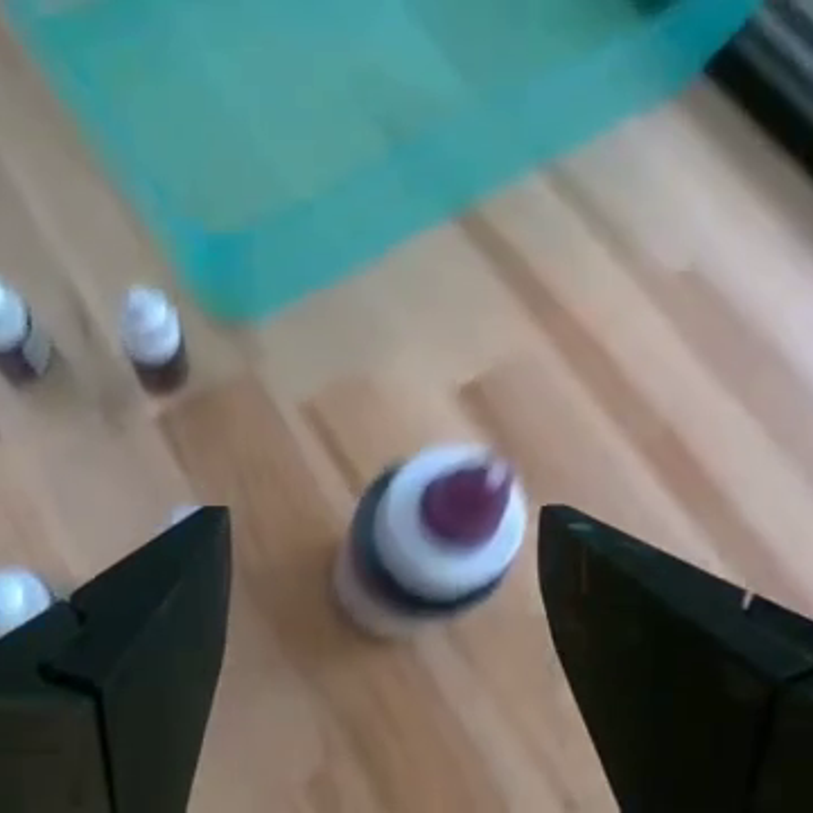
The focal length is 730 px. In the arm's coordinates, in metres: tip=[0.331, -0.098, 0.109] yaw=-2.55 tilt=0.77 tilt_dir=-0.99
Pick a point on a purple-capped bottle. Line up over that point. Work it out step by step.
Purple-capped bottle: pixel (430, 538)
Going straight down, the gripper lands at: (372, 586)
Gap right in the picture: about 0.009 m
Gap up in the picture: about 0.005 m
Picture right, in the arm's axes = (cos(yaw), sin(yaw)) = (cos(-2.55), sin(-2.55)) = (-0.830, -0.558)
Picture up, in the arm's axes = (-sin(yaw), cos(yaw)) = (0.558, -0.830)
Move = gap right * picture right + gap up * picture up = 0.009 * (-0.830, -0.558) + 0.005 * (0.558, -0.830) = (-0.005, -0.009) m
Target = tip + move = (0.331, -0.098) + (-0.005, -0.009) = (0.326, -0.107) m
Length of the move = sqrt((-0.005)^2 + (-0.009)^2) = 0.010 m
Lined up before moving (within 0.02 m)? 0.010 < 0.02, so yes
